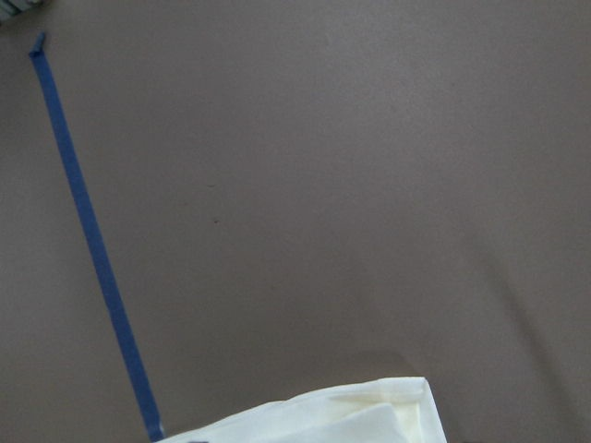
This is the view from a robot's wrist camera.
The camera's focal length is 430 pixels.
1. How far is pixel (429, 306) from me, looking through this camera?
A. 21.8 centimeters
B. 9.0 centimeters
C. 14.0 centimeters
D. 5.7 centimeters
A. 21.8 centimeters
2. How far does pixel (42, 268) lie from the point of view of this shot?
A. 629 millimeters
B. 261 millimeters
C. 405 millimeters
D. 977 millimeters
B. 261 millimeters
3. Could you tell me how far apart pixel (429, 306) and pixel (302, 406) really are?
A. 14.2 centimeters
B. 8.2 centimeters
B. 8.2 centimeters
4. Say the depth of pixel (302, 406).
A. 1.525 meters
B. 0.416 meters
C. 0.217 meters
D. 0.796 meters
C. 0.217 meters
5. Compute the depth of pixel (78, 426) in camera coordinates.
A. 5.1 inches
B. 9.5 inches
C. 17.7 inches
B. 9.5 inches
